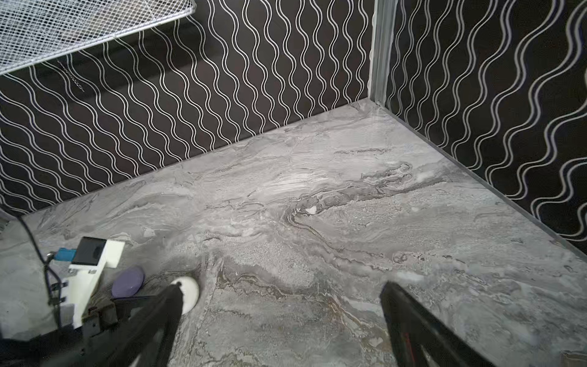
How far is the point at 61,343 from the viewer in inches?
8.51

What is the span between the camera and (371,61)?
60.8 cm

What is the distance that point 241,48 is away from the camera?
51.9 centimetres

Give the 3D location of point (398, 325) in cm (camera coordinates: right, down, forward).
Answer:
(4.7, 5.6, 8.4)

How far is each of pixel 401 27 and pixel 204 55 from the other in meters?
0.493

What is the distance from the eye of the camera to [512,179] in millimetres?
359

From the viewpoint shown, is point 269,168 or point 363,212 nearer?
point 363,212

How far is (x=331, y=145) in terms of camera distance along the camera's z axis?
1.709 feet

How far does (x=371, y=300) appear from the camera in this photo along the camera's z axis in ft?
0.920

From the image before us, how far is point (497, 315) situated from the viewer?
24.4 centimetres

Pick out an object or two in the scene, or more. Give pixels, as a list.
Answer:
- mesh basket (63,28)

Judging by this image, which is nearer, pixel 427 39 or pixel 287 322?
pixel 287 322

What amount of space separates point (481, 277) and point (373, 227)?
0.467 feet

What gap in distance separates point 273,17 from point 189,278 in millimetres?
562

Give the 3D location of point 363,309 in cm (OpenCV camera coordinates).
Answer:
(10.9, 16.6, 27.5)

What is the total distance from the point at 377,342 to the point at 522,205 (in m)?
0.349

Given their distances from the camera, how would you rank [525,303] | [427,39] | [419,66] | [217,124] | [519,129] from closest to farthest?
[525,303] < [519,129] < [427,39] < [419,66] < [217,124]

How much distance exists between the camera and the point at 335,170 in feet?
1.505
